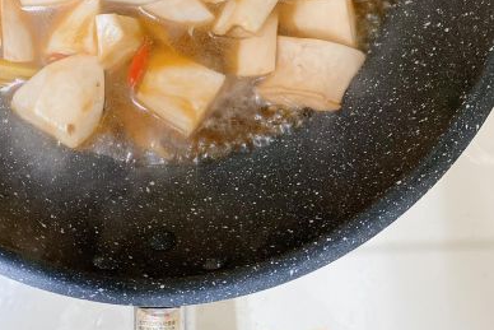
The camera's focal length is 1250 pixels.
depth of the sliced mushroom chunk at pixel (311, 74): 0.522 metres
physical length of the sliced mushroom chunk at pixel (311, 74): 0.046 metres
